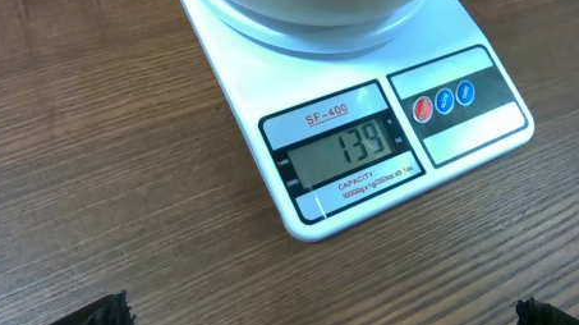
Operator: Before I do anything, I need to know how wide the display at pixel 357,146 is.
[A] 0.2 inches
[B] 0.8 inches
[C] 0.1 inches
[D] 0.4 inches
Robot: B
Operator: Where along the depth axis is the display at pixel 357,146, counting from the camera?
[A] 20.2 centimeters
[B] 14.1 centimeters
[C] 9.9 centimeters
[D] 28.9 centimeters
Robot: A
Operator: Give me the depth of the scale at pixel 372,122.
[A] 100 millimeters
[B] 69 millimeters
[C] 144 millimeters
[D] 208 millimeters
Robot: D
